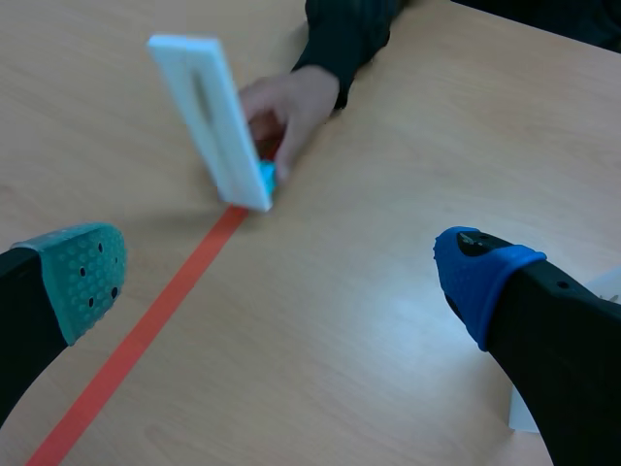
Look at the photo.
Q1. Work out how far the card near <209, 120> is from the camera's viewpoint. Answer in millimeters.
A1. 283 mm.

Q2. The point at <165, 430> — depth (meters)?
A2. 0.278 m.

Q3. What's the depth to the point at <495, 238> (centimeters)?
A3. 9.5 cm.

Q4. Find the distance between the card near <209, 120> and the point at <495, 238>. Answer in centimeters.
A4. 24.2 cm.

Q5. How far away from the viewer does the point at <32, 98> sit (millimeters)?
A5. 431 mm.

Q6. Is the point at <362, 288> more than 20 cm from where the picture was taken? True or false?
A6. True.

